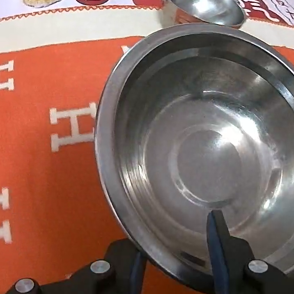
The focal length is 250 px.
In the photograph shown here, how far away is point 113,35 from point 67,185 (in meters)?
0.195

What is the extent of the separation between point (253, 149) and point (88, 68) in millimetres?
189

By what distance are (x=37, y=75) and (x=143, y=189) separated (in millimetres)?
189

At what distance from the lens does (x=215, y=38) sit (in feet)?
0.457

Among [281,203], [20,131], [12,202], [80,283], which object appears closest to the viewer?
[80,283]

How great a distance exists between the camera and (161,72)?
13.8 centimetres

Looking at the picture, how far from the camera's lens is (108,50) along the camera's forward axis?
27.9 cm

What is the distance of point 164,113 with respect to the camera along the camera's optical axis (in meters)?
0.153

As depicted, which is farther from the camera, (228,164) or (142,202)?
(228,164)

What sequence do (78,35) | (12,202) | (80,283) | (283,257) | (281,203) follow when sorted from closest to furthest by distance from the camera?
(80,283) < (283,257) < (281,203) < (12,202) < (78,35)

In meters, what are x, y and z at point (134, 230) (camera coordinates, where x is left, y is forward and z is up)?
(0.005, 0.091, -0.031)

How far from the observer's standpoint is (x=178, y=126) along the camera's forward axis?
0.158 metres

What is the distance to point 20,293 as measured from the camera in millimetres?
65

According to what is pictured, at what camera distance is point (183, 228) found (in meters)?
0.139

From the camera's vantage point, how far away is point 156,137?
5.89 inches

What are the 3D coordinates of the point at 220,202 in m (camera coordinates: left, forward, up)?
(-0.046, 0.154, -0.035)

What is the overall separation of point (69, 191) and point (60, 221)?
1.04 inches

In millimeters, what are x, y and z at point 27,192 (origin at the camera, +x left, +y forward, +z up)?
(99, 190, -36)

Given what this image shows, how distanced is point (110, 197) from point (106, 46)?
236 millimetres

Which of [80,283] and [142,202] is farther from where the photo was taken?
[142,202]

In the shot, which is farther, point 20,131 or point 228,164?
point 20,131

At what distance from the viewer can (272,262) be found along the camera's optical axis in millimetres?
115

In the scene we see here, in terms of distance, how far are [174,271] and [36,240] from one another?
0.131 meters
